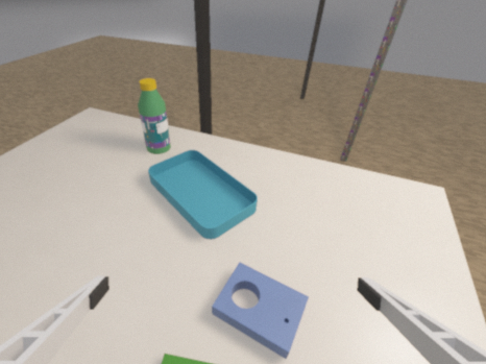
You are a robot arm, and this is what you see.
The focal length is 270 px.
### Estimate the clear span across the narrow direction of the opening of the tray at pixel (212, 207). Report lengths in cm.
10.9

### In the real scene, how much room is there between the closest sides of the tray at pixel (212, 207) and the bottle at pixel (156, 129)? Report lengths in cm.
5.7

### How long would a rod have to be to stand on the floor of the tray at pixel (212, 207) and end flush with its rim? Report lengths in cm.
2.4

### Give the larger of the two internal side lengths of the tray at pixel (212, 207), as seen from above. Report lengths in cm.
19.2

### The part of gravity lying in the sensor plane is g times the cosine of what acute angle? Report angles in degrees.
40

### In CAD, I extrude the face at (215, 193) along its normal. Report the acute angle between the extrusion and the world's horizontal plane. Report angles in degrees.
90

